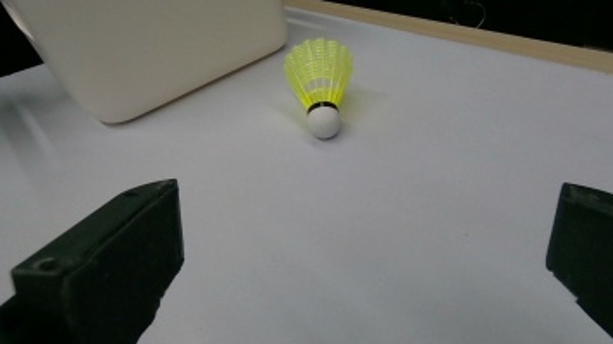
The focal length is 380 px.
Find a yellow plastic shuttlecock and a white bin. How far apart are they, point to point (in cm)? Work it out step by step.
Yellow plastic shuttlecock: pixel (317, 62), depth ≈ 31.5 cm
White bin: pixel (140, 24), depth ≈ 33.2 cm
Difference in the image plane ≈ 16.4 cm
Depth difference = 33.2 − 31.5 = 1.7 cm
Total distance = √(difference in the image plane² + depth difference²) = √(16.4² + 1.7²) = 16.5 cm
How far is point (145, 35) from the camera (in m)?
0.339
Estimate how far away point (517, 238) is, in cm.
20.8
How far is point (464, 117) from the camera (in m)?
0.307
